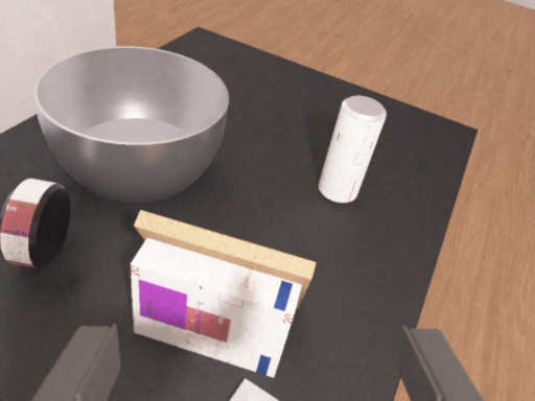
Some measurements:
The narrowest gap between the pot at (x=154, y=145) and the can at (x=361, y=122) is 13.2cm.
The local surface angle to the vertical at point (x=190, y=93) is 9 deg.
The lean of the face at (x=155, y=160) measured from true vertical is 2 deg.
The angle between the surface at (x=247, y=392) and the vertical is 90 deg.
